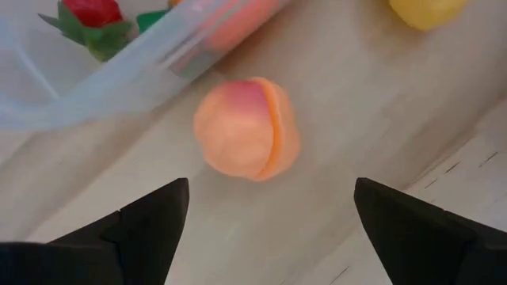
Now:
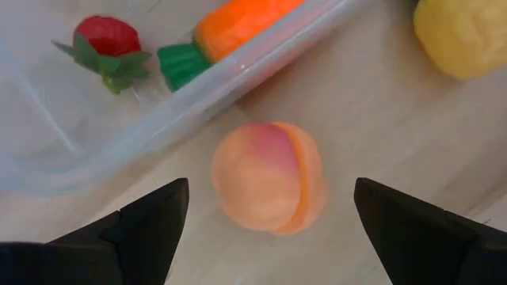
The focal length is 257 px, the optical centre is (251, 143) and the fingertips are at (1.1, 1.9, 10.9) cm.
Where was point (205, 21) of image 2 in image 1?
out of view
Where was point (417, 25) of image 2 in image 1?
out of view
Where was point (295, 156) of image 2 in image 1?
[267, 106]
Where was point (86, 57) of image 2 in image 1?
[71, 29]
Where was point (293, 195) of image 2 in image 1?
[267, 142]
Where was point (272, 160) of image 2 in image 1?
[247, 111]
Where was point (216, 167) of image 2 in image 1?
[198, 123]
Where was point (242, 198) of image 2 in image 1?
[222, 148]
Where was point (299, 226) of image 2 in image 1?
[274, 171]
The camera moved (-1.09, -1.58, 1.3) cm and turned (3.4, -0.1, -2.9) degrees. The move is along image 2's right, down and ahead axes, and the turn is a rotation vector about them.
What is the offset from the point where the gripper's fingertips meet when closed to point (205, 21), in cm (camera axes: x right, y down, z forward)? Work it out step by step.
Same point in image 1: out of view, so can't triangulate
Depth by eye ≈ 12.4 cm
Right of the camera = (x - centre x) · depth / focal length = (205 - 251) · 12.4 / 257 = -2.2 cm
Down from the camera = (y - centre y) · depth / focal length = (21 - 143) · 12.4 / 257 = -5.9 cm
Offset = (right, down, depth) - fingertips = (-2.2, -5.9, 12.4) - (1.1, 1.9, 10.9) = (-3.3, -7.8, 1.5) cm
If I closed now, would that point be between the fingertips? no
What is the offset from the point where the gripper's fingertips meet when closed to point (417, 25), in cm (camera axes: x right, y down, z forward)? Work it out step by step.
Same point in image 1: out of view, so can't triangulate
Depth by eye ≈ 13.9 cm
Right of the camera ≈ 9.1 cm
Down from the camera ≈ -6.5 cm
Offset = (right, down, depth) - fingertips = (9.1, -6.5, 13.9) - (1.1, 1.9, 10.9) = (8.0, -8.4, 3.0) cm
If I closed now, would that point be between the fingertips? no
